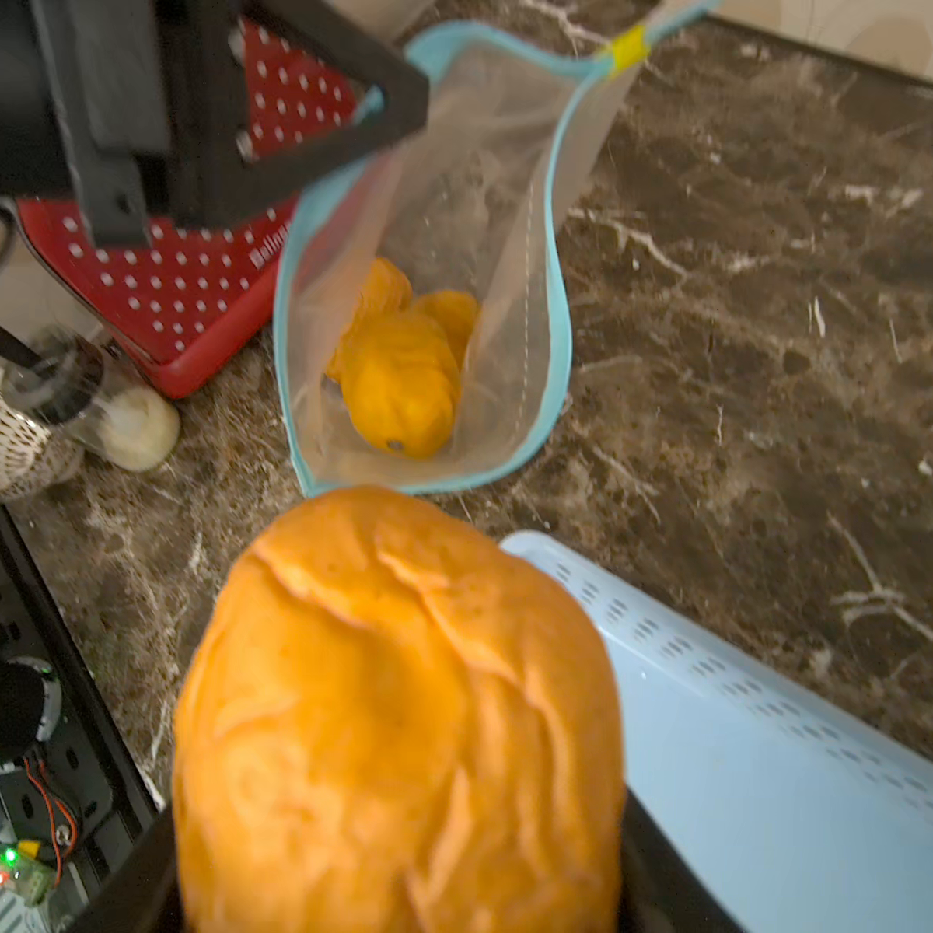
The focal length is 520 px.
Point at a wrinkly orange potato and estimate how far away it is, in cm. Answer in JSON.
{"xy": [400, 709], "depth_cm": 6.5}
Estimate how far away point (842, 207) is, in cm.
35.9
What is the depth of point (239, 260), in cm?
39.9
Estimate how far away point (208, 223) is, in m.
0.15
